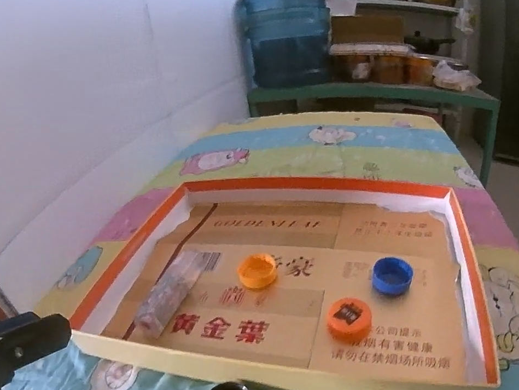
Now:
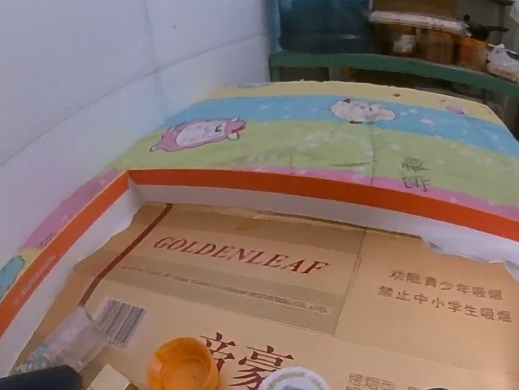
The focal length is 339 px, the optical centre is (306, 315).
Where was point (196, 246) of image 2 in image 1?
[242, 222]
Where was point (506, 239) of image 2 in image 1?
[427, 198]
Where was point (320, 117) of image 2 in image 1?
[302, 143]
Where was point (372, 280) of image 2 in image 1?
[350, 226]
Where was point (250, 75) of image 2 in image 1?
[236, 112]
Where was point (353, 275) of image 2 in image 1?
[339, 225]
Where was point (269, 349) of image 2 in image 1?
[300, 257]
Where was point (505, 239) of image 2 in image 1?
[426, 197]
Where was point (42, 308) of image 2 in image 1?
[139, 265]
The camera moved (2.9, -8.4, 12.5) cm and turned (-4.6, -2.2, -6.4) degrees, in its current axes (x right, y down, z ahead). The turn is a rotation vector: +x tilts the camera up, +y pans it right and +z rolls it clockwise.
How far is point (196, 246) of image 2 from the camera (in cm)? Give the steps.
Same point in image 1: (242, 222)
Lens distortion: too large to triangulate
Depth: about 19.9 cm
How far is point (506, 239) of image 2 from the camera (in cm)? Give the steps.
Same point in image 1: (427, 198)
Lens distortion: too large to triangulate
Depth: about 17.0 cm
